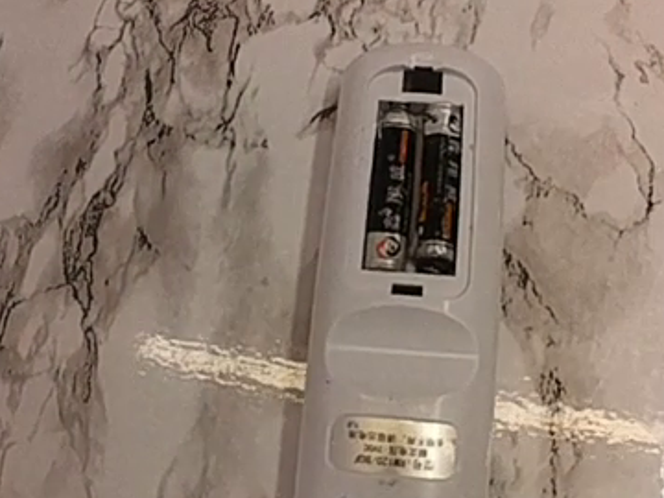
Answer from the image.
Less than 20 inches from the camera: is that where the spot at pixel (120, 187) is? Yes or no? Yes.
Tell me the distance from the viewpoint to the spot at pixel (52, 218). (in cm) 18.1 centimetres.
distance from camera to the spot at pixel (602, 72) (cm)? 17.5 centimetres.
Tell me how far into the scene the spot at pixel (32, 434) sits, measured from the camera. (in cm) 16.0 centimetres.
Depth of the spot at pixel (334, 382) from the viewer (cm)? 13.5 centimetres.
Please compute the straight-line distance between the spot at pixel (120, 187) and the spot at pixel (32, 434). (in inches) 3.0 inches.
